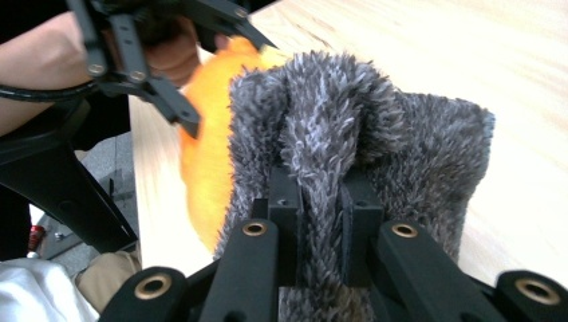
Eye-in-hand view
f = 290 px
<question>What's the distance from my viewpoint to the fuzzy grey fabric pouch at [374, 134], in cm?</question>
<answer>I'd say 8.0cm.</answer>
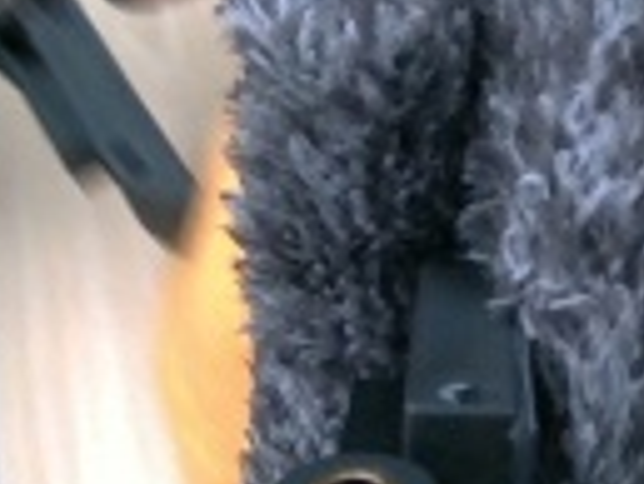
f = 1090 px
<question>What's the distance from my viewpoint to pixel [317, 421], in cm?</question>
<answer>I'd say 9.2cm.</answer>
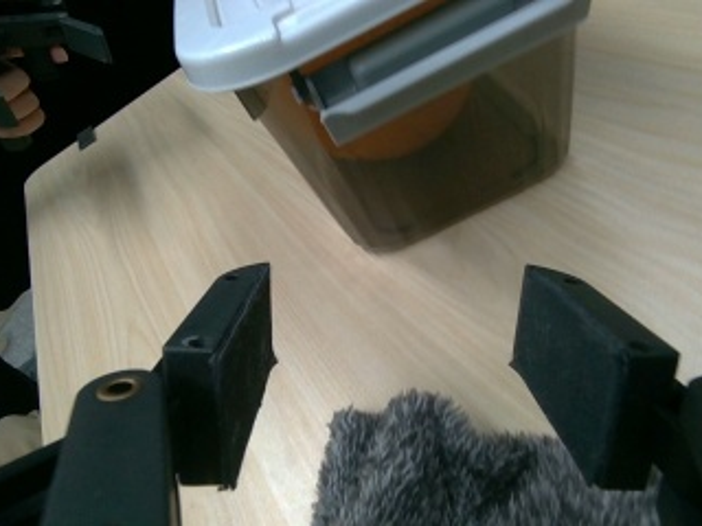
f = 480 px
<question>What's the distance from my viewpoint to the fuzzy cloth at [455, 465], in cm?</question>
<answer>I'd say 15.1cm.</answer>
